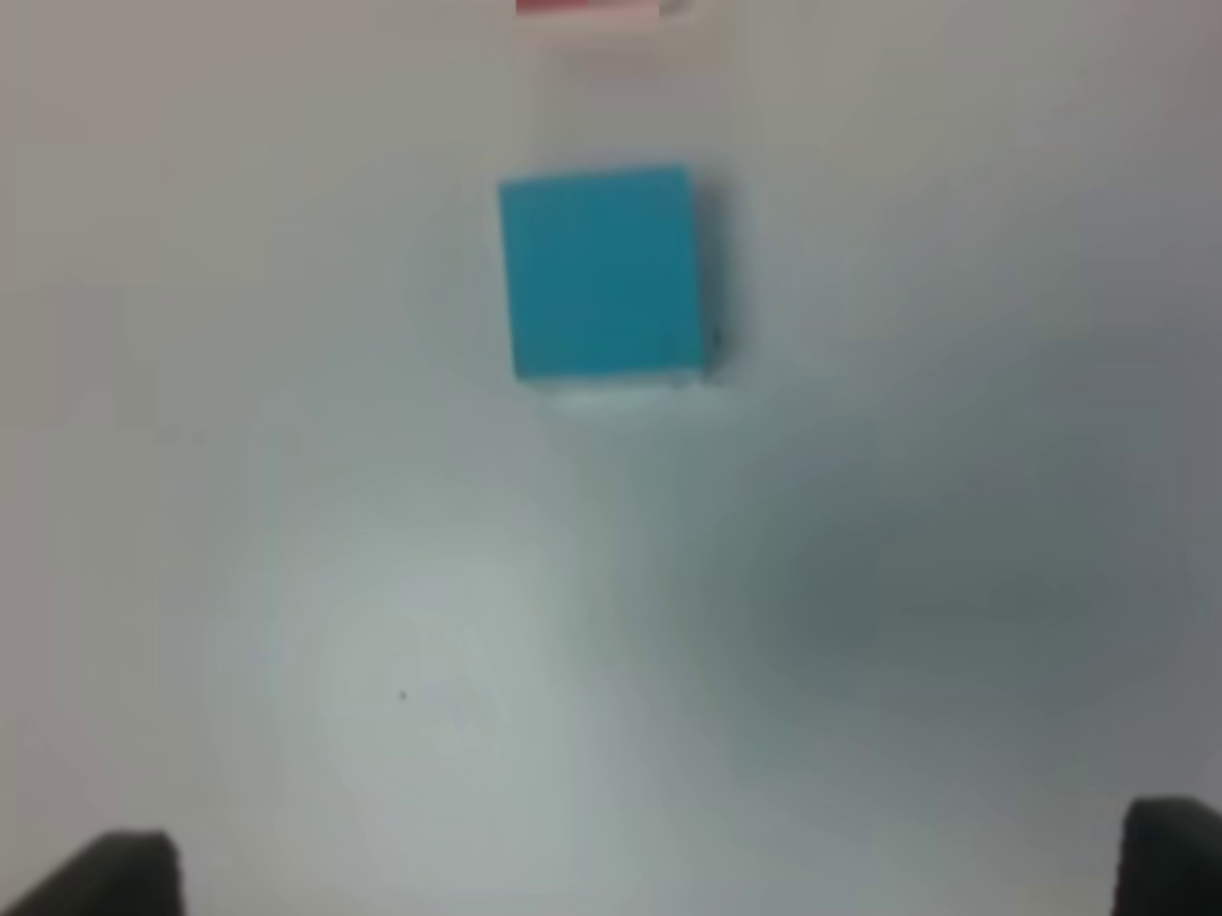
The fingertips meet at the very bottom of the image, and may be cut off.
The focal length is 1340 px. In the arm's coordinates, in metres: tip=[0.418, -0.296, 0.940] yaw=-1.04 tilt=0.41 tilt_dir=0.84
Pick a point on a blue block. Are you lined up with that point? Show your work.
Blue block: at (604, 269)
Spot straight below the gripper: (717, 672)
Offset right in the picture ≈ -0.021 m
Offset up in the picture ≈ 0.089 m
Picture right, in the arm's axes = (cos(yaw), sin(yaw)) = (cos(-1.04), sin(-1.04)) = (0.506, -0.862)
Picture up, in the arm's axes = (-sin(yaw), cos(yaw)) = (0.862, 0.506)
Move = offset right × picture right + offset up × picture up = -0.021 × (0.506, -0.862) + 0.089 × (0.862, 0.506) = (0.066, 0.063) m
New position = tip + move = (0.418, -0.296) + (0.066, 0.063) = (0.484, -0.233) m
Distance to move = √(0.066² + 0.063²) = 0.091 m
Lined up (within 0.02 m)? 0.091 ≥ 0.02, so no
